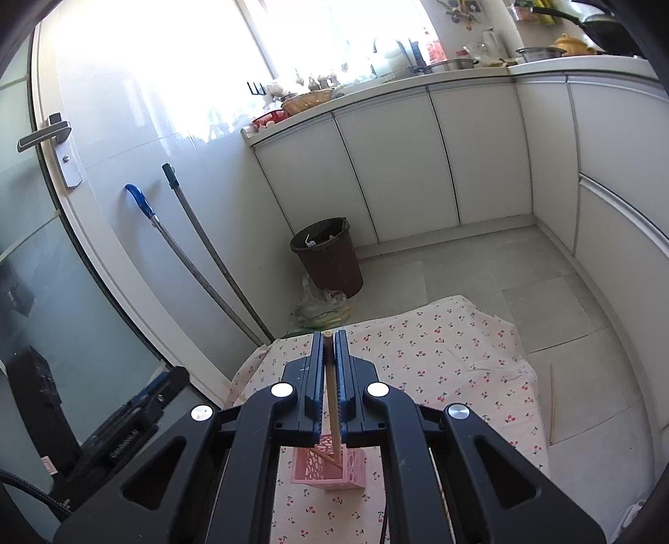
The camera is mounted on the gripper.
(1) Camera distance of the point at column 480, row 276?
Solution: ~36.0 inches.
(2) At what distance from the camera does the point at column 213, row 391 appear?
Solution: ~20.5 inches.
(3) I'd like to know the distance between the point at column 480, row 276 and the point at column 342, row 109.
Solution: ~34.5 inches.
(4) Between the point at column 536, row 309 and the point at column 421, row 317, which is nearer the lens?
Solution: The point at column 421, row 317.
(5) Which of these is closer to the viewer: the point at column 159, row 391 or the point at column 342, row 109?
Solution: The point at column 159, row 391.
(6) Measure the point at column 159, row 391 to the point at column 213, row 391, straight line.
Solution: ~17.4 inches.
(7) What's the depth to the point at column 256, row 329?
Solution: ~34.7 inches.
